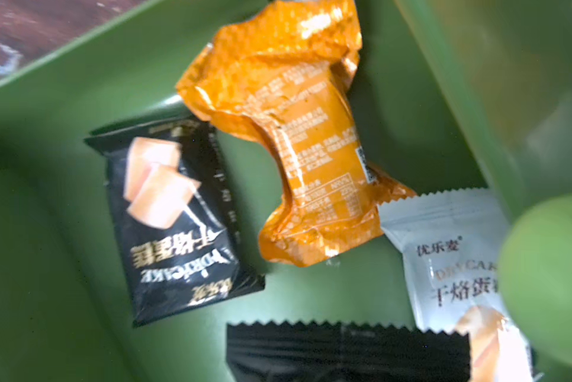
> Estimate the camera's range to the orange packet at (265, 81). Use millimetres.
Approximately 144 mm
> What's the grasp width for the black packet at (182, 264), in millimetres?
Approximately 46 mm
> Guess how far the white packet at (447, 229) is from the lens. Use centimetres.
Approximately 14.4 cm
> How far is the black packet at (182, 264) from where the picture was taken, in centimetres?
Approximately 15.3 cm
